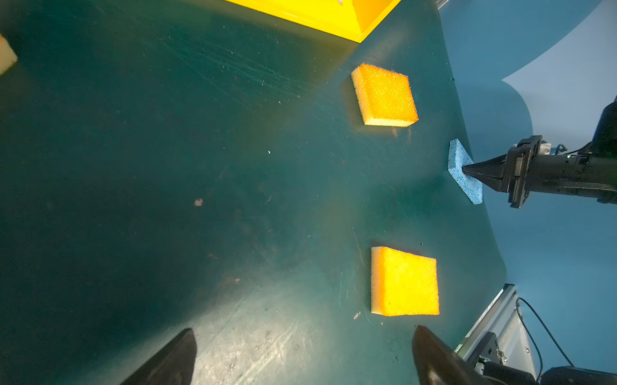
**If x were measured leftward from the right edge, which of the orange sponge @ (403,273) and the image centre would have the higher x, the object or the centre?**
the centre

**Which side of the gripper, left or right, faces away from the orange sponge in the camera image?**
left

